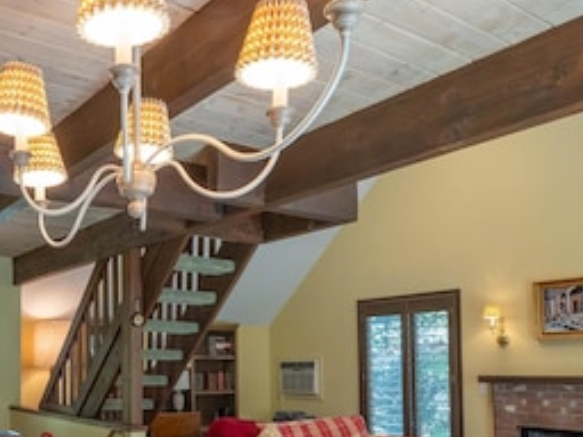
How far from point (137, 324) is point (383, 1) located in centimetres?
290

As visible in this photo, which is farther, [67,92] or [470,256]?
[470,256]

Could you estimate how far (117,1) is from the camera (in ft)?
4.14

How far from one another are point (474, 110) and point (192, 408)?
21.4 feet

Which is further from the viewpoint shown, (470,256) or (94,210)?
(470,256)

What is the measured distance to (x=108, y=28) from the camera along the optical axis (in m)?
1.31

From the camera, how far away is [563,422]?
21.5ft

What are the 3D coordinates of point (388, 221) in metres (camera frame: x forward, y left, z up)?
(8.21, -1.03, -0.11)

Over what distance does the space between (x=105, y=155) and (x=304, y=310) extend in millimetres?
6536

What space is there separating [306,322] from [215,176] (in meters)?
5.77

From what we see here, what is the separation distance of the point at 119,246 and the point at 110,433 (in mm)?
1267

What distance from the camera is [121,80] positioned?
4.46 feet

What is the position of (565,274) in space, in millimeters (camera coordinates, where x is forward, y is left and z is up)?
(6893, -2444, -607)

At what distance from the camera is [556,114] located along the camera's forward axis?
8.01 feet

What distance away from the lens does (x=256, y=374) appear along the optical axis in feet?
29.1

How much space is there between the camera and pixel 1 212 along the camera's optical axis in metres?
3.23

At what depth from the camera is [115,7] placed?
1.26 meters

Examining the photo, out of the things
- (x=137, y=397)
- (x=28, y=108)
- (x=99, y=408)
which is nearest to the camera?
(x=28, y=108)

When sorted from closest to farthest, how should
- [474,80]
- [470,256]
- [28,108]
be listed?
1. [28,108]
2. [474,80]
3. [470,256]

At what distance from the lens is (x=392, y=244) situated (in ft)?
26.6

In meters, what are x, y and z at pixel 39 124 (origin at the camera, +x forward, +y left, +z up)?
(1.66, 0.67, 0.25)

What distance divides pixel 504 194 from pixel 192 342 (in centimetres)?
359

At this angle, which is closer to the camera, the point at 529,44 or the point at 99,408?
the point at 529,44
